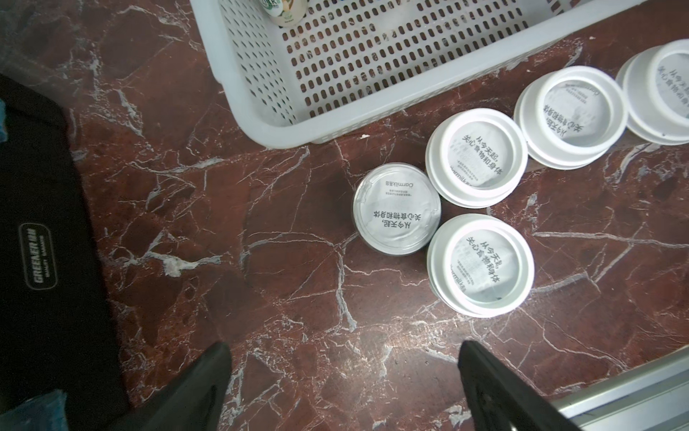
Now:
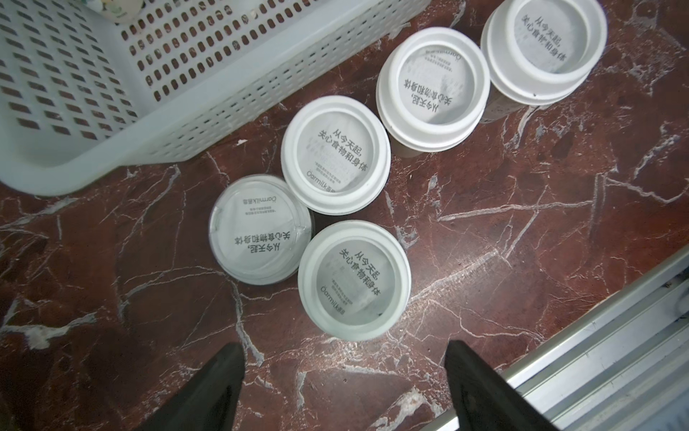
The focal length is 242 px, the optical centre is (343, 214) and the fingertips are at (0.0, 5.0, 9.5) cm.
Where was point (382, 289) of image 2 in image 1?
[502, 278]
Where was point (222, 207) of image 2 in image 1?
[367, 184]
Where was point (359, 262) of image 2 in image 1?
[484, 250]
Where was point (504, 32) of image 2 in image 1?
[645, 78]
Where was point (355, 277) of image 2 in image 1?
[479, 262]
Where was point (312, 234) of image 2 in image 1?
[441, 220]
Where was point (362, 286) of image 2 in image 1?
[484, 271]
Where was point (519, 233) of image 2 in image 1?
[611, 261]
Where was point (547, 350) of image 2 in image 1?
[629, 379]
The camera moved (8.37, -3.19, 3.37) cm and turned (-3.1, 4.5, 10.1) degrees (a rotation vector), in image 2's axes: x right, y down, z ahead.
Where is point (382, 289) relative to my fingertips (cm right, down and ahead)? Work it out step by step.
Same point in image 1: (502, 278)
Lens distortion: small
Without the rotation = (502, 278) rotated by (3.1, -4.5, -10.1) degrees = (482, 236)
Parallax in x = 482 - 382 = 100 px
Pixels from centre = 482 - 343 = 139 px
Depth = (focal length · move right - pixels from centre · move ahead) / parallax = (242 · 8.37 - 139 · 3.37) / 100 = (2025.54 - 468.43) / 100 = 1557.11 / 100 = 15.6 cm
Right of the camera ≈ 2.5 cm
Down from the camera ≈ 4.5 cm
Offset = (right, down, depth) - fingertips = (2.5, 4.5, 15.6) - (0.0, 5.0, 9.5) = (2.5, -0.5, 6.1) cm
If I closed now, would that point be between the fingertips? no
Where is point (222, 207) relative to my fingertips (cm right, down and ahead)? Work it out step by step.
Same point in image 1: (367, 184)
Lens distortion: small
Without the rotation = (367, 184) rotated by (3.1, -4.5, -10.1) degrees = (341, 169)
Parallax in x = 341 - 222 = 119 px
Pixels from centre = 341 - 343 = -2 px
Depth = (focal length · move right - pixels from centre · move ahead) / parallax = (242 · 8.37 - (-2) · 3.37) / 119 = (2025.54 - (-6.74)) / 119 = 2032.28 / 119 = 17.1 cm
Right of the camera = (x - centre x) · depth / focal length = (222 - 343) · 17.1 / 242 = -8.6 cm
Down from the camera = (y - centre y) · depth / focal length = (207 - 214) · 17.1 / 242 = -0.5 cm
Offset = (right, down, depth) - fingertips = (-8.6, -0.5, 17.1) - (0.0, 5.0, 9.5) = (-8.6, -5.5, 7.6) cm
If I closed now, would that point be between the fingertips? no
